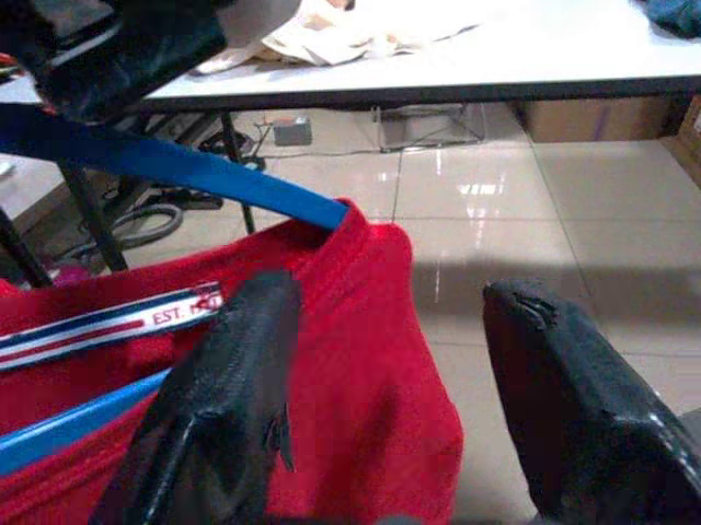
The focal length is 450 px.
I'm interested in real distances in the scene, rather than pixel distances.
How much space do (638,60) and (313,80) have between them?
1.219 ft

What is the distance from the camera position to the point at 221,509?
62 millimetres

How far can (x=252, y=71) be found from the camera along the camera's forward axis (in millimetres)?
616

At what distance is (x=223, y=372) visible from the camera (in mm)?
65

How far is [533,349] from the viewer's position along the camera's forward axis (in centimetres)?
7.4

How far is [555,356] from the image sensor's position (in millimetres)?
69

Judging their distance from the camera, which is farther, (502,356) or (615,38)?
(615,38)

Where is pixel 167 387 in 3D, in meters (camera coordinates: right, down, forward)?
(-0.027, 0.018, 0.065)

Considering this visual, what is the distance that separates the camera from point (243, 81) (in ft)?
1.955

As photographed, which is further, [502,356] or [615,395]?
[502,356]

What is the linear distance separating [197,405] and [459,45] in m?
0.606

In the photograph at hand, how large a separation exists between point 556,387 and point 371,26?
2.233 feet

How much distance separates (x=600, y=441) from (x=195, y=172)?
0.122 metres

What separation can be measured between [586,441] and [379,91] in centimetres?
51.1

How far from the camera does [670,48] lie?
508 millimetres

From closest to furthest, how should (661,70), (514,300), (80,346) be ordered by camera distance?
(514,300) → (80,346) → (661,70)

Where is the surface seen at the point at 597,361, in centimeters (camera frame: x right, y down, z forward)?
(3.6, 1.5, 6.6)

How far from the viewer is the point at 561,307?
7.9 centimetres

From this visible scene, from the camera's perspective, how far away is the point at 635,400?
0.061 metres

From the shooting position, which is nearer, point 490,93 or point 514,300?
point 514,300

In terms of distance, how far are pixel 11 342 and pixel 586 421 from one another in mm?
182

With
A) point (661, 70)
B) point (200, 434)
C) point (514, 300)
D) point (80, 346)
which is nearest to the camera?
point (200, 434)

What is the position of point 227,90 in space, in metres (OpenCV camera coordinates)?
(-0.165, -0.224, 0.578)
